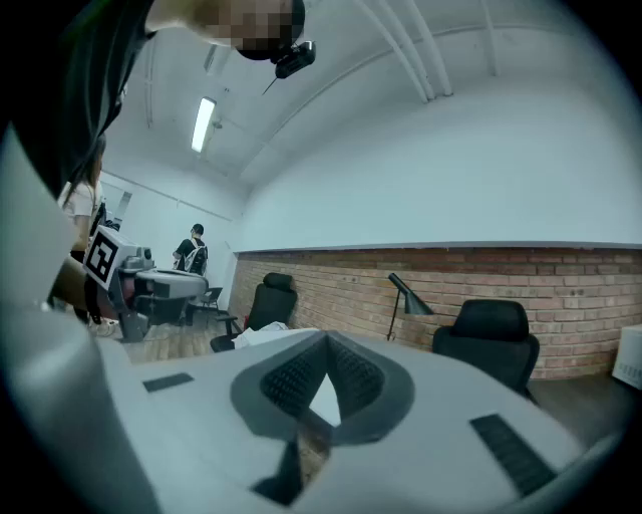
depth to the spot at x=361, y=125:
4 ft.
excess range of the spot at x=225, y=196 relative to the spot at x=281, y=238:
5 ft.
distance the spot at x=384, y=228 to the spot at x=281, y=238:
4 ft.
